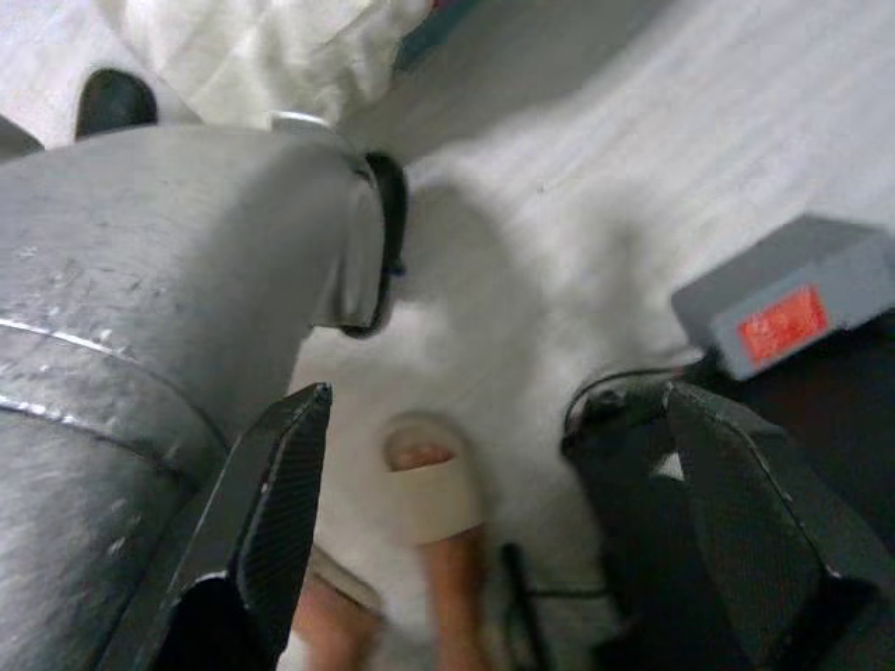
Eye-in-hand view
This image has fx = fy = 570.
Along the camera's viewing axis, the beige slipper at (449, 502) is 63.6 centimetres out.
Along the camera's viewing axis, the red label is 47.1 centimetres out.
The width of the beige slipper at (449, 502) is 9.5 centimetres.
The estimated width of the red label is 4.1 centimetres.
